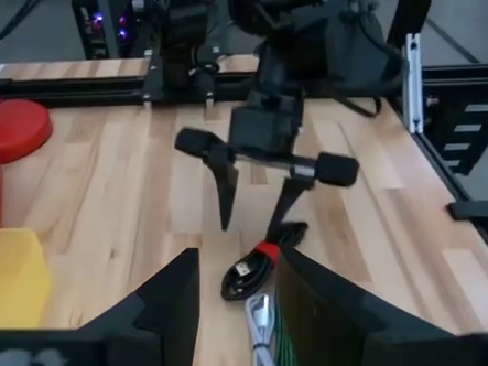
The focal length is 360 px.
**Question:** Measure the sideways offset of the black coil at pixel (258, 265) from the jaws. Measure in centimeters. A rough figure will do. Number only. Use signs: + is right.
**Answer:** 4

**Question:** How far forward, along the gripper's axis, is the black coil at pixel (258, 265) from the tips of the jaws? Measure in centimeters. A rough figure will do. Number only.
**Answer:** 22

**Question:** Q: Based on the wrist camera image, which vertical direction must the end effector shift to point directly at the black coil at pixel (258, 265)?
**Answer:** down

